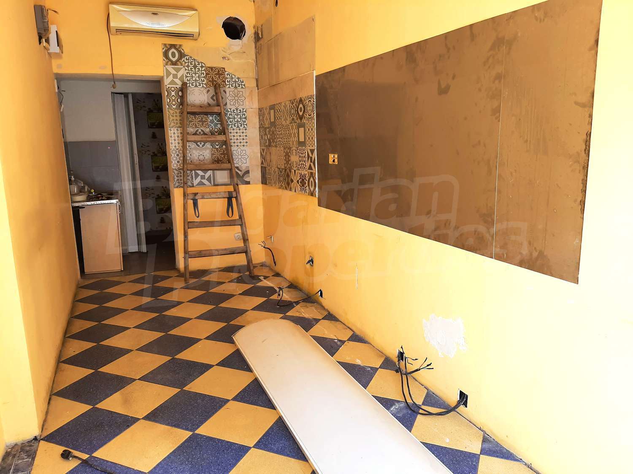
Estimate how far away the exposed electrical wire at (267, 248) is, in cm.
488.8
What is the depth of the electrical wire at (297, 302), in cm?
385.6
